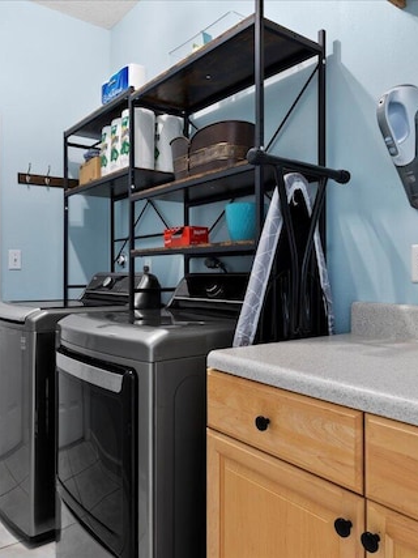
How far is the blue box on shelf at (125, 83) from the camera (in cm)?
230.9
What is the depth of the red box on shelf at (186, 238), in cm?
180.3
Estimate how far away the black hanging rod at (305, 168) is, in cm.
142.8
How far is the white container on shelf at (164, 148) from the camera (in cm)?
213.7
